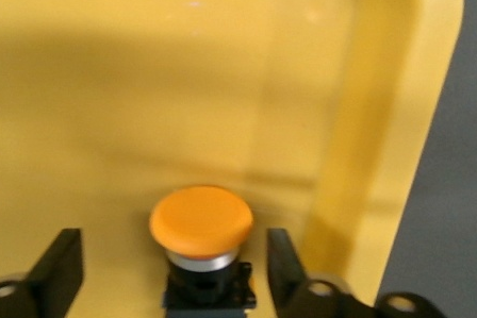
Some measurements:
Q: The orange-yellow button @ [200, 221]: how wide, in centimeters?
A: 3.9 centimeters
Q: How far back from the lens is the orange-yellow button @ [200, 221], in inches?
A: 6.1 inches
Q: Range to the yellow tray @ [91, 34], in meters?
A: 0.161 meters
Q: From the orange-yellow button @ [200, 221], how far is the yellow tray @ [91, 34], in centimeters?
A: 8.3 centimeters
